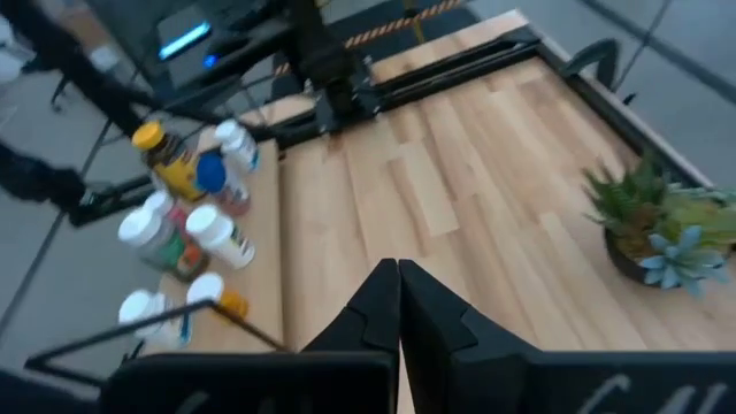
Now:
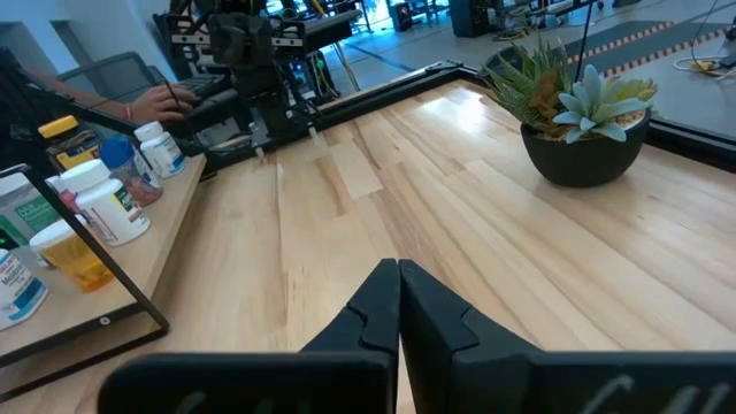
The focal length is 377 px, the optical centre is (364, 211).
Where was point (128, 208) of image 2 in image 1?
[240, 244]
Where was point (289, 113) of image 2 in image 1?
[355, 96]
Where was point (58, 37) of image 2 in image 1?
out of view
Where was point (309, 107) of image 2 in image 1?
[372, 74]
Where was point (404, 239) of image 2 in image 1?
[483, 305]
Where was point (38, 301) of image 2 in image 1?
[191, 329]
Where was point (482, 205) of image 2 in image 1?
[553, 280]
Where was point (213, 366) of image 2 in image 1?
on the gripper
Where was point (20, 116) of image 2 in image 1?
[107, 116]
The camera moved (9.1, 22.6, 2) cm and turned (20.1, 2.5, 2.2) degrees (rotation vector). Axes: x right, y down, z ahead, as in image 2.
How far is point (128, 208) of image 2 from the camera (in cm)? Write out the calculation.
Match in image 1: (240, 244)
Lens distortion: small
Without the rotation = (240, 244) rotated by (-20.1, -2.5, -2.2) degrees = (212, 395)
Parallax in y = 395 - 208 = 187 px
Pixels from centre = 395 - 211 = 184 px
Depth = (focal length * move down - pixels from centre * move ahead) / parallax = (377 * 22.6 - 184 * 2) / 187 = (8520.2 - 368) / 187 = 8152.2 / 187 = 43.6 cm
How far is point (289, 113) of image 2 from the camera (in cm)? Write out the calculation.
Match in image 1: (355, 96)
Lens distortion: small
Without the rotation = (355, 96) rotated by (-20.1, -2.5, -2.2) degrees = (337, 232)
Parallax in y = 232 - 113 = 119 px
Pixels from centre = 232 - 211 = 21 px
Depth = (focal length * move down - pixels from centre * move ahead) / parallax = (377 * 22.6 - 21 * 2) / 119 = (8520.2 - 42) / 119 = 8478.2 / 119 = 71.2 cm
